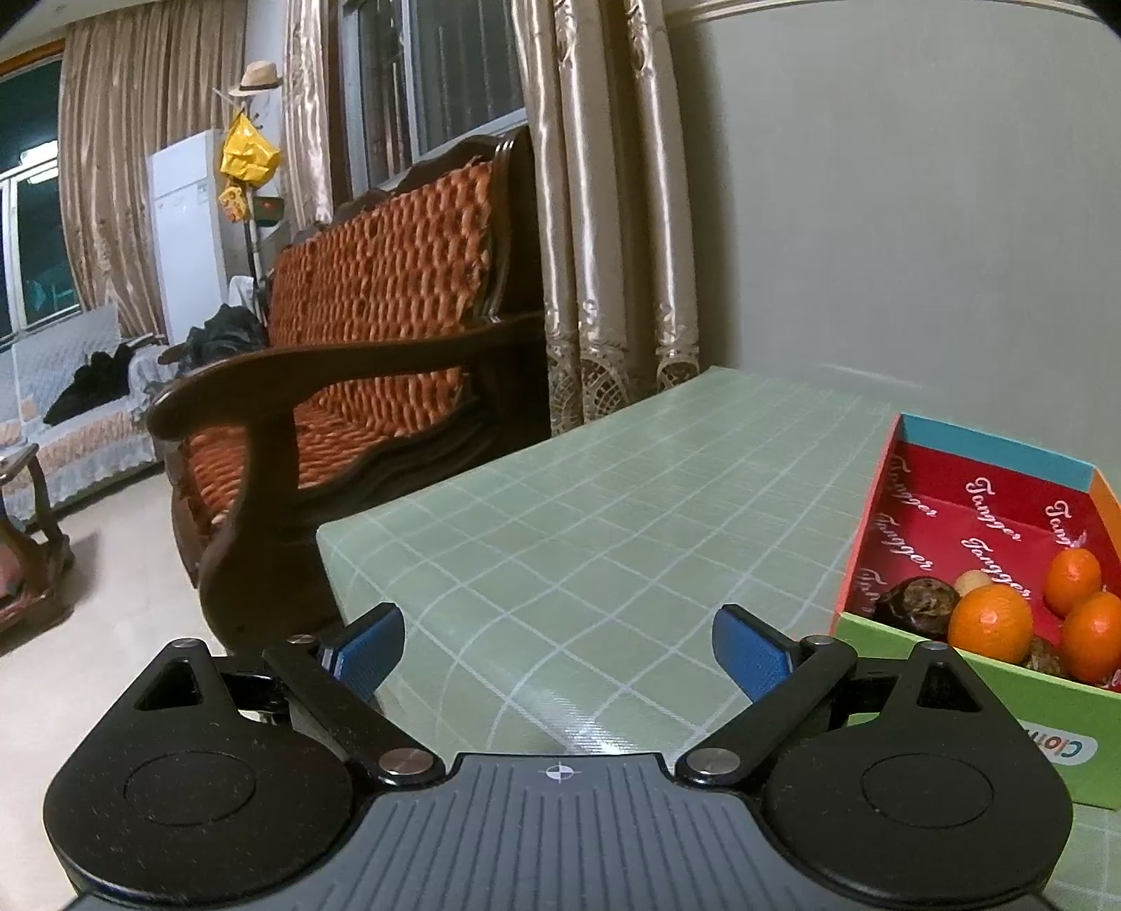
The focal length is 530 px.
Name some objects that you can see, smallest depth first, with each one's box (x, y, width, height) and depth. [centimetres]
1. dark brown dried fruit: [874, 577, 86, 64], 18.8 cm
2. beige curtain: [512, 0, 186, 433], 56.0 cm
3. brown wooden sofa: [149, 130, 400, 522], 66.1 cm
4. beige curtain: [282, 0, 51, 231], 159.7 cm
5. coat rack: [214, 62, 66, 262], 165.0 cm
6. yellow bag: [219, 112, 62, 75], 170.3 cm
7. white refrigerator: [148, 130, 100, 215], 217.1 cm

